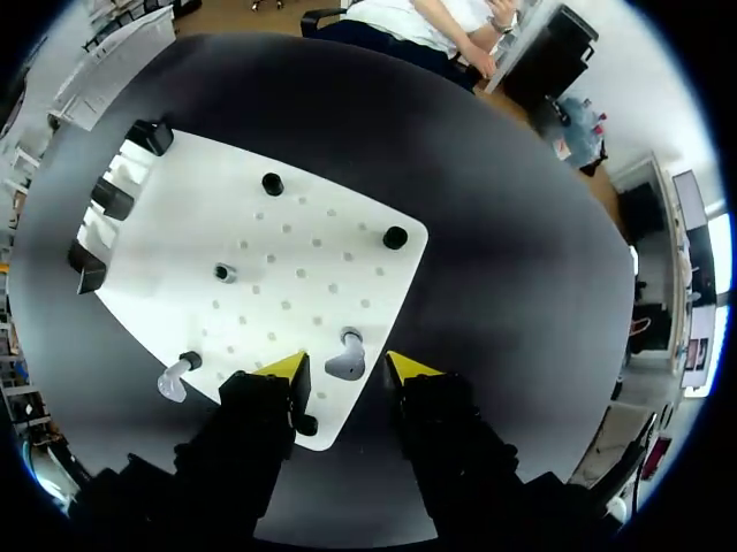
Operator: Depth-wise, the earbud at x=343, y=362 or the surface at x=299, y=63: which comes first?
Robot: The earbud at x=343, y=362
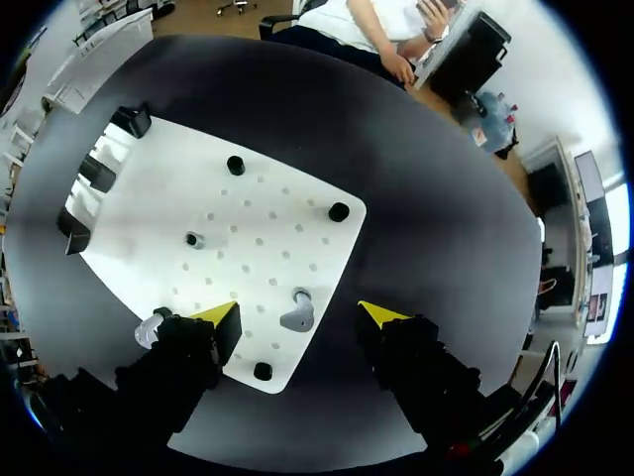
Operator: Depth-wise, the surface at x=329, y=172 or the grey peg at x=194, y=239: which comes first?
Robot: The grey peg at x=194, y=239
